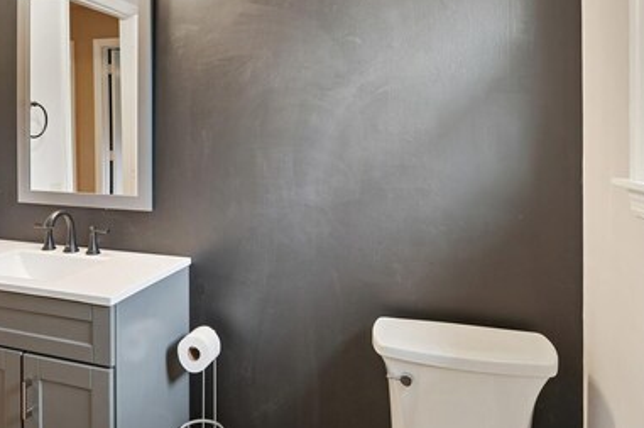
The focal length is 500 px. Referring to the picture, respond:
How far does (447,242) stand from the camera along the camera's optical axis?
1.61 metres

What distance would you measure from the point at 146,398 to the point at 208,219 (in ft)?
1.99

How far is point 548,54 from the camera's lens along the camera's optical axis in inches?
58.8

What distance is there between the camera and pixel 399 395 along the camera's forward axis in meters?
1.44

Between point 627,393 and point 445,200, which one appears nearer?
point 627,393

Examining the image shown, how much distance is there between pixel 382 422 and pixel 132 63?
1491 mm

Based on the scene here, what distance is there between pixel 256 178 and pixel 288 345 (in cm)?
58

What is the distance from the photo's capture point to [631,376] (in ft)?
4.05

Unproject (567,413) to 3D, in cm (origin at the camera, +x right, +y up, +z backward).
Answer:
(68, -56, -162)

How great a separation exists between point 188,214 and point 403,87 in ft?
2.82

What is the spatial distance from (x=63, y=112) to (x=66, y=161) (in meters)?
0.20

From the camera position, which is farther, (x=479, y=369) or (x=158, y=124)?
(x=158, y=124)

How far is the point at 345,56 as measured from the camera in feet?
5.23

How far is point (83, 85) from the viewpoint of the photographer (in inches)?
70.5

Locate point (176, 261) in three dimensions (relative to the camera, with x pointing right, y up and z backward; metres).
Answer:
(-0.51, -0.16, -1.71)

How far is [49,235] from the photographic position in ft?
5.90

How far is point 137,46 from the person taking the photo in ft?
5.60

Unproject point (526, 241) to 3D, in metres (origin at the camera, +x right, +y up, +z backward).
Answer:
(0.58, -0.07, -1.58)

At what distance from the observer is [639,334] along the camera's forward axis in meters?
1.18

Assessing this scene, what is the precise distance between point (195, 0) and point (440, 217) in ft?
3.65

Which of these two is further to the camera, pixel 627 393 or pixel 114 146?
pixel 114 146
